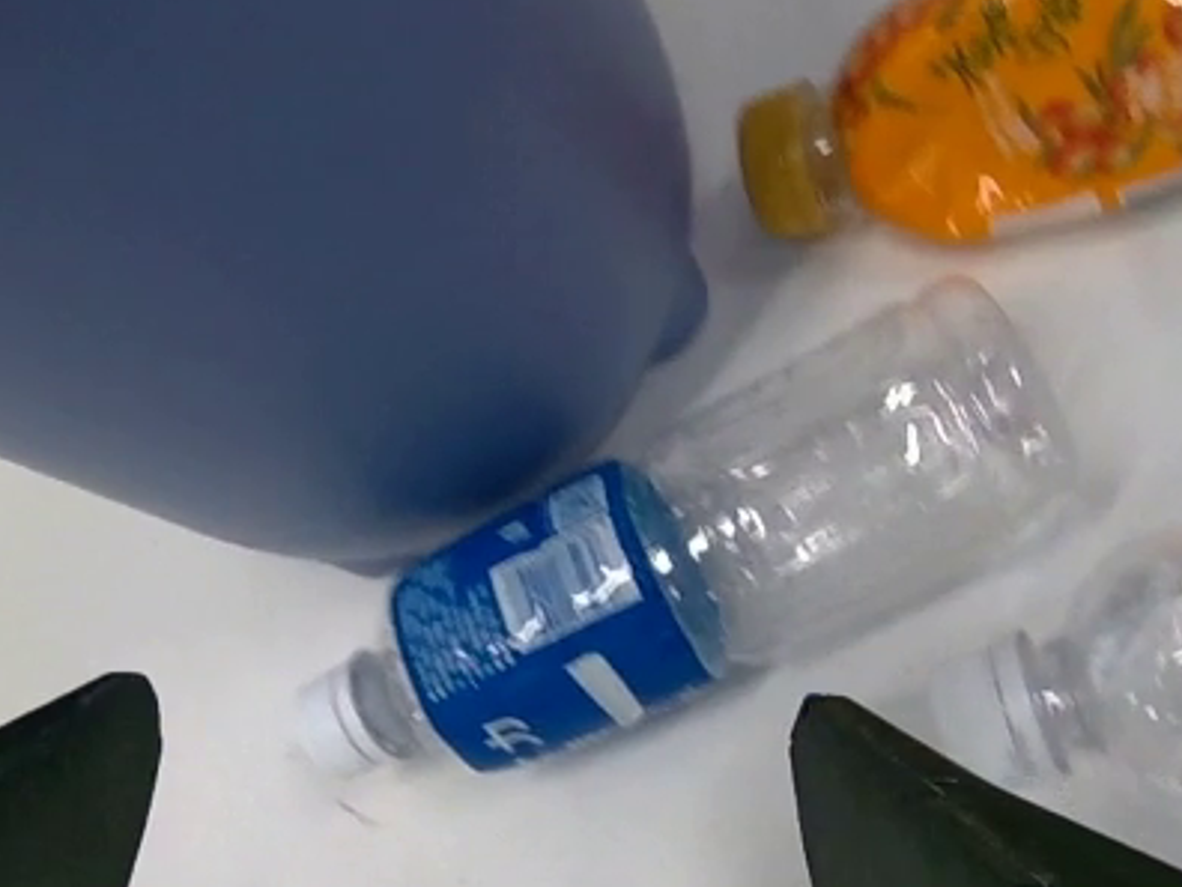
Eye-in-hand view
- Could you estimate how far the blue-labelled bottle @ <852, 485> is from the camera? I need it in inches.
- About 12.5 in
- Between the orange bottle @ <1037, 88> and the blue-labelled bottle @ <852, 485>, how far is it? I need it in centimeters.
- About 10.5 cm
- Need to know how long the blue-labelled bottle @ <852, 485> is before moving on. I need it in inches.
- About 8.7 in
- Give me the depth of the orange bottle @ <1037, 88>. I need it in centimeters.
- About 27.9 cm
